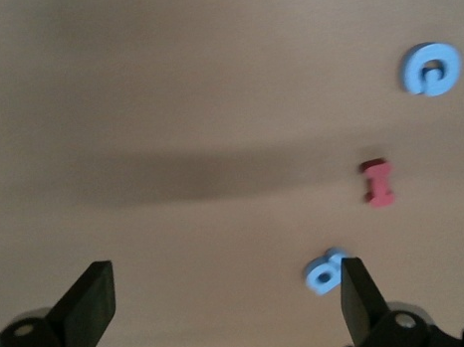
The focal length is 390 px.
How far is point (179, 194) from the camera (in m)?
0.252
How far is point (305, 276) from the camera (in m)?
0.282
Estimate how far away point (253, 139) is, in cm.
24.1
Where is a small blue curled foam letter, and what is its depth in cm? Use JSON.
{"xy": [434, 81], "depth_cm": 23.1}
